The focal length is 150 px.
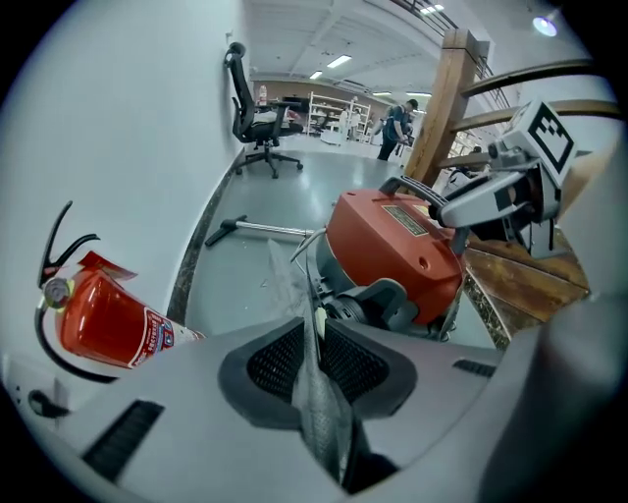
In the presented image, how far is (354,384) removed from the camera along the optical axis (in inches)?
2.67

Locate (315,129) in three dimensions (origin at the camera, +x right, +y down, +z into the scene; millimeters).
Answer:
(50, -4639, 4773)

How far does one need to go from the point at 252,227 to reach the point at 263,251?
130 millimetres

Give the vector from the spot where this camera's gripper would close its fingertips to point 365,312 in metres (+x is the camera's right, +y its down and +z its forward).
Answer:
(0.038, 0.003, 0.012)

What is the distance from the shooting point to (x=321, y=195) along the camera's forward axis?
111.6cm

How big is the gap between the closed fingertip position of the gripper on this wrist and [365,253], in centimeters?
7.5

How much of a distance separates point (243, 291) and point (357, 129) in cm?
611.7

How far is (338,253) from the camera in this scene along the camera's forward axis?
0.599 feet

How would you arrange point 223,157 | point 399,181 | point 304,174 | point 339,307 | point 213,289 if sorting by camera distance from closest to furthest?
point 339,307 < point 399,181 < point 213,289 < point 223,157 < point 304,174

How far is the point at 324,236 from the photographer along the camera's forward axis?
0.711 feet

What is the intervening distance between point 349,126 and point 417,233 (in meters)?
6.109

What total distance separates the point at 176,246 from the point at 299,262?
1.602 feet

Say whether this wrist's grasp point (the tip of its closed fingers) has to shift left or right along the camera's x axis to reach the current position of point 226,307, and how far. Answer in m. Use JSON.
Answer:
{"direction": "left", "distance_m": 0.319}

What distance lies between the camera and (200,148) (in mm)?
575

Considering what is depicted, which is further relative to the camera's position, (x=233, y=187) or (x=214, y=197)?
(x=233, y=187)

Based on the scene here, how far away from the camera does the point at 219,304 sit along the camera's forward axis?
46.0cm

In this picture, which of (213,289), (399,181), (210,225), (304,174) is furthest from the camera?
(304,174)

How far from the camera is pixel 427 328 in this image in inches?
5.87

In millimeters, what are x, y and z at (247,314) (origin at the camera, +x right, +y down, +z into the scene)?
(-226, 223, 455)

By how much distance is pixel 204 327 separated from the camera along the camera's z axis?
39.5 centimetres

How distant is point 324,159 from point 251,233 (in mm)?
1739

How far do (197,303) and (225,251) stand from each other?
0.253 metres

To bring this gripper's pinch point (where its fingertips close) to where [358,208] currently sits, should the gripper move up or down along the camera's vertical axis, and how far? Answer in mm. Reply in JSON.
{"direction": "up", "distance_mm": 99}

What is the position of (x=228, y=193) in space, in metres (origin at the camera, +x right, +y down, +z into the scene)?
(-0.655, -0.430, 0.995)

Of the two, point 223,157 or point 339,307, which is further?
point 223,157

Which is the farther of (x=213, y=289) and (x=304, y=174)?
(x=304, y=174)

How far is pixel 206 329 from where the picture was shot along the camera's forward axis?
39.3 centimetres
